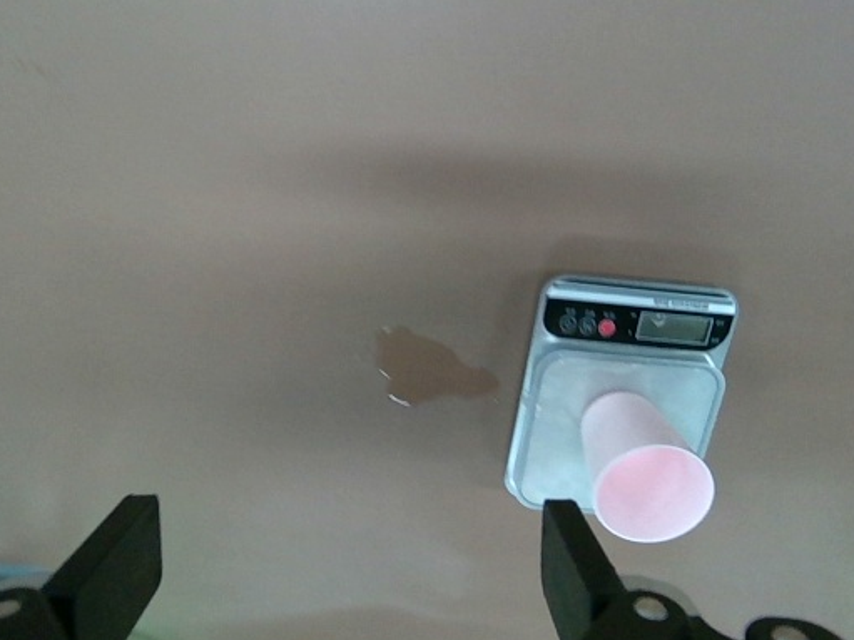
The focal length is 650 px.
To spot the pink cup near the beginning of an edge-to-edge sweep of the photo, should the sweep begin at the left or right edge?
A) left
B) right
B)
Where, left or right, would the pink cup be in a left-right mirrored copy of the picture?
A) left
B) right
A)
